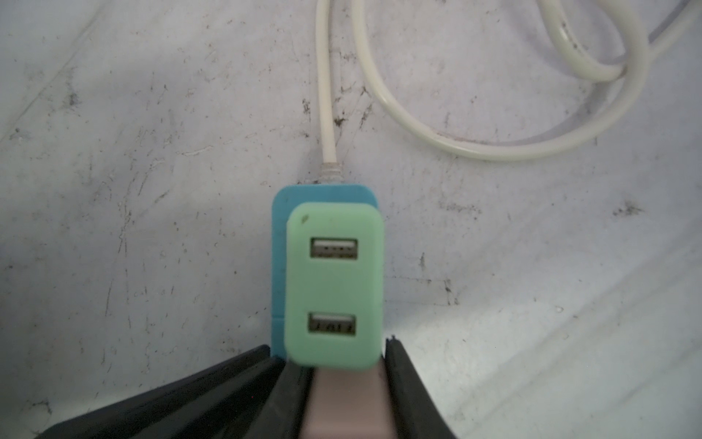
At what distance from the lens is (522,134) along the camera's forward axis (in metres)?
0.13

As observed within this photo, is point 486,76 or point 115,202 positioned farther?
point 115,202

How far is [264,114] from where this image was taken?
0.15 m

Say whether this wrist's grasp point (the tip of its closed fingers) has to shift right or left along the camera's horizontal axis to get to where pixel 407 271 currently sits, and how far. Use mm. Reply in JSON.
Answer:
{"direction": "right", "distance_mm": 34}

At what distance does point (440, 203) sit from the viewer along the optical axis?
0.441ft

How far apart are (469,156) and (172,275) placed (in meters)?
0.18

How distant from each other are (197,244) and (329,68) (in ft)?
0.41

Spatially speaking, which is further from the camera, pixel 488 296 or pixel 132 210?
pixel 132 210

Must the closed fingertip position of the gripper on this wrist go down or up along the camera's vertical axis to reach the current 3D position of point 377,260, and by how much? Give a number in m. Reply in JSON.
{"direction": "up", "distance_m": 0.039}

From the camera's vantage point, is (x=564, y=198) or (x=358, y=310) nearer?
(x=358, y=310)

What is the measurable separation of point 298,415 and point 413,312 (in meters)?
0.08

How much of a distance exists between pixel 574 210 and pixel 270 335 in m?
0.18

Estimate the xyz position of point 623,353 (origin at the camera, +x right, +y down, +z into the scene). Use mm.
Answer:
(139, 66, 124)

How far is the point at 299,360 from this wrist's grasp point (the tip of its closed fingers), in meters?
0.04

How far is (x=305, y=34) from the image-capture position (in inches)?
5.69

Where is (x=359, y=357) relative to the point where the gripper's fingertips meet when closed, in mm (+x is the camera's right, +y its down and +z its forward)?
(4, -16, -32)

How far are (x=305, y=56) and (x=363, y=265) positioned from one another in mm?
130

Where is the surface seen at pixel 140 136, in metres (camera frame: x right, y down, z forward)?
(-0.128, -0.044, 0.154)

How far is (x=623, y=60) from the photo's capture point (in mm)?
123

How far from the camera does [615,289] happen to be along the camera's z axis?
0.12 m

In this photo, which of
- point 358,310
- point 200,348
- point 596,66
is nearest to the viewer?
point 358,310

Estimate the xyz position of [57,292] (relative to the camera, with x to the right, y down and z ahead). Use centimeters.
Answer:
(-18.4, 4.8, 15.7)

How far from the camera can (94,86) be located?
0.520 ft

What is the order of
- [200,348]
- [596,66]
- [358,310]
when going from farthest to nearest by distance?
[200,348] > [596,66] > [358,310]

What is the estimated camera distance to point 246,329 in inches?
5.66

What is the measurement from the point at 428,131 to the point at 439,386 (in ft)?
0.41

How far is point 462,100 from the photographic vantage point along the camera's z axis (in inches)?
5.30
